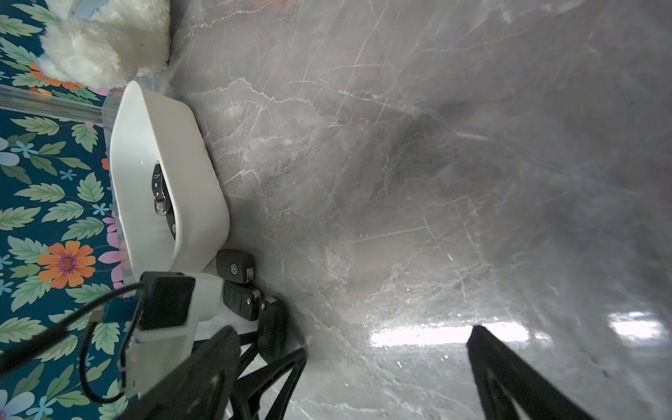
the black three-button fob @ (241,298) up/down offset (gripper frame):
119 millimetres down
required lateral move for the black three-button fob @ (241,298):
left
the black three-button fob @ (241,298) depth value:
266 millimetres
